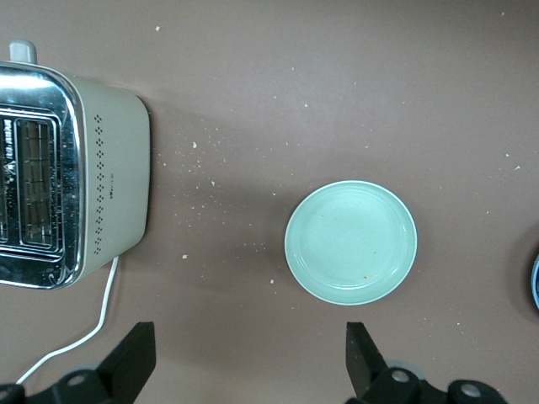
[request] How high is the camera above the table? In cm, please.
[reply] 50.7 cm
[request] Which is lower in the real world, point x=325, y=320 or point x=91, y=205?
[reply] point x=325, y=320
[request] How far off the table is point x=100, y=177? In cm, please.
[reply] 14.9 cm
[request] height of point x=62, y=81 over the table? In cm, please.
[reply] 17.8 cm
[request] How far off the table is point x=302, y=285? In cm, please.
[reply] 2.4 cm
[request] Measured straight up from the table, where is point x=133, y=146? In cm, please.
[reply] 6.7 cm
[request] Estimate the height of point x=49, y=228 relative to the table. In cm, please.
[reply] 16.9 cm
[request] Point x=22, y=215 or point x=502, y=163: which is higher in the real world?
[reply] point x=22, y=215
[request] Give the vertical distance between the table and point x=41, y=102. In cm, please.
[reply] 18.4 cm
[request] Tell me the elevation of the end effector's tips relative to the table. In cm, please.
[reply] 36.0 cm
